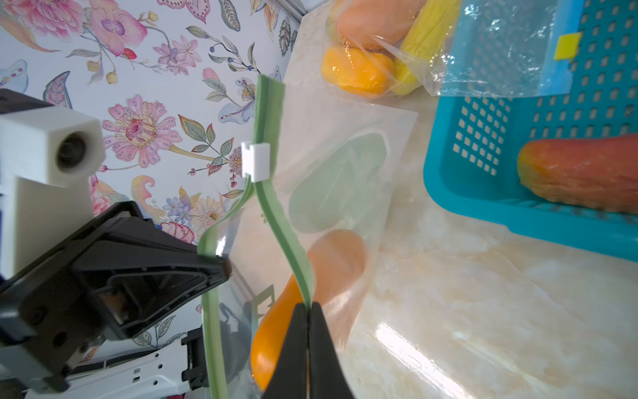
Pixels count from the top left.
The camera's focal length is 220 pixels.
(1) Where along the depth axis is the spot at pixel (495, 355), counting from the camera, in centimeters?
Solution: That's 21.3 centimeters.
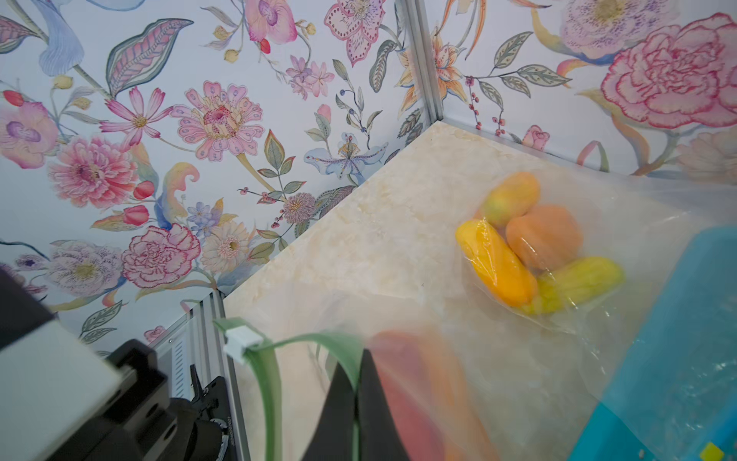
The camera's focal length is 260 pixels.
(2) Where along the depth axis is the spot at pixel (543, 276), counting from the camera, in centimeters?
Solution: That's 29.9 centimeters.
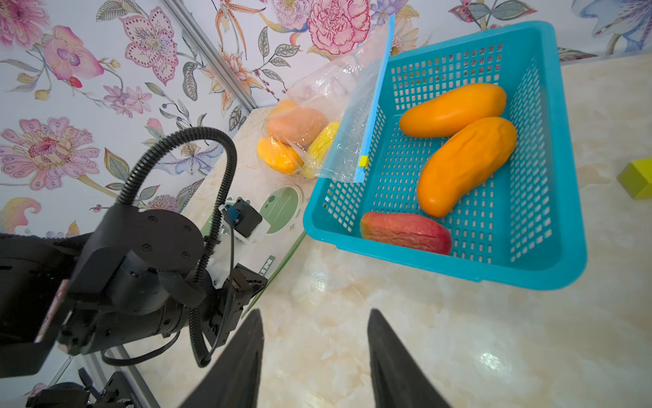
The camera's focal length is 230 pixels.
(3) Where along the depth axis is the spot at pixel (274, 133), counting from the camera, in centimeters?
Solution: That's 41.1 centimeters.
